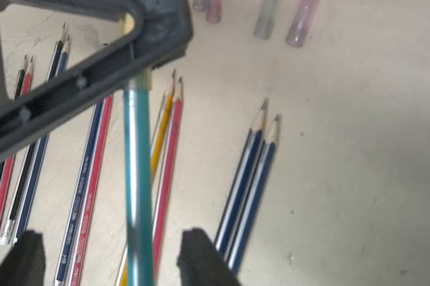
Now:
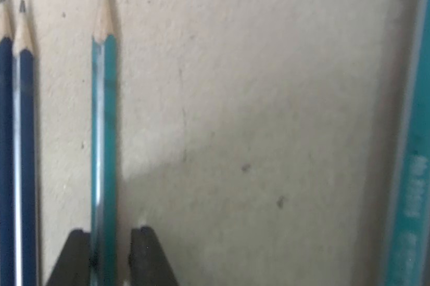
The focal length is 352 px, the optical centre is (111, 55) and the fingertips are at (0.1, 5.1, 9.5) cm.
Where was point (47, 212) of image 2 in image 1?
[254, 237]
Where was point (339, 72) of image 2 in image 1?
out of view
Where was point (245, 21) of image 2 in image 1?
[426, 194]
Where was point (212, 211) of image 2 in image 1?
out of view
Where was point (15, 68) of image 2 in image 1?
[264, 150]
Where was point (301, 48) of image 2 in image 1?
out of view
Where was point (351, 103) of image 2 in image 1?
out of view
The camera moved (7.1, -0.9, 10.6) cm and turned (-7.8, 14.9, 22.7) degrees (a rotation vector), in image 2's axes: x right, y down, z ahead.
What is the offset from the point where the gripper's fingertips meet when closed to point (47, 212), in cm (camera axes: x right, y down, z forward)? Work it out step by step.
In image 1: (254, 237)
Lens distortion: small
Without the rotation = (254, 237) rotated by (7.8, -14.9, -22.7) degrees = (195, 126)
Disparity in x = 195 − 47 = 148 px
Pixels from centre = 195 − 111 = 84 px
Depth = (focal length × move right − pixels from centre × move ahead) / disparity = (352 × 7.1 − 84 × 10.6) / 148 = (2499.2 − 890.4) / 148 = 1608.8 / 148 = 10.9 cm
Right of the camera ≈ -2.0 cm
Down from the camera ≈ 4.5 cm
Offset = (right, down, depth) − fingertips = (-2.0, 4.5, 10.9) − (0.1, 5.1, 9.5) = (-2.1, -0.6, 1.4) cm
Between the fingers? maybe
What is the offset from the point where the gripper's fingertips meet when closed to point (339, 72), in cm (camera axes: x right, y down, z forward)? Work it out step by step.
In image 1: out of view, so can't triangulate
Depth ≈ 8.1 cm
Right of the camera = (x − centre x) × depth / focal length = (339 − 111) × 8.1 / 352 = 5.2 cm
Down from the camera = (y − centre y) × depth / focal length = (72 − 55) × 8.1 / 352 = 0.4 cm
Offset = (right, down, depth) − fingertips = (5.2, 0.4, 8.1) − (0.1, 5.1, 9.5) = (5.1, -4.7, -1.4) cm
Between the fingers? no
